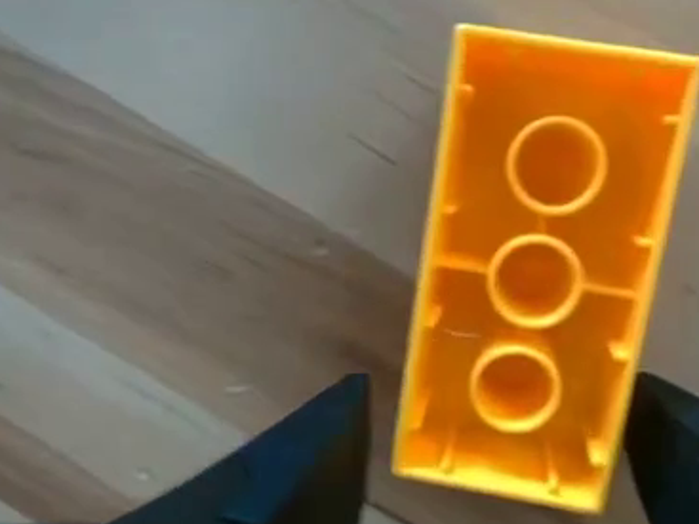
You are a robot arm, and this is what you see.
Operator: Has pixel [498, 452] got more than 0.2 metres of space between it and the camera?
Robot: no
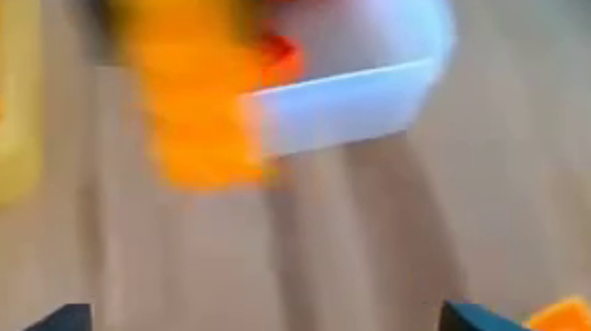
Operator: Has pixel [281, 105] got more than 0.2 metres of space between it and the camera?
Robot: yes
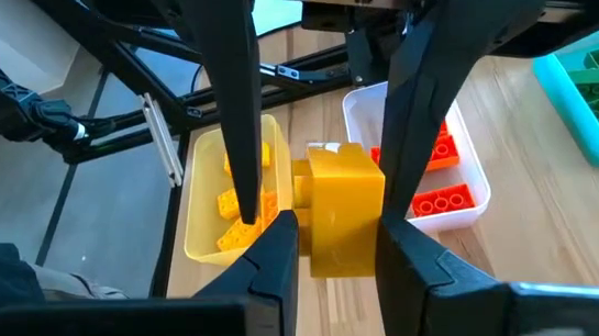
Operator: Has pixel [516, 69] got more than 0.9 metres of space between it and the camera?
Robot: no
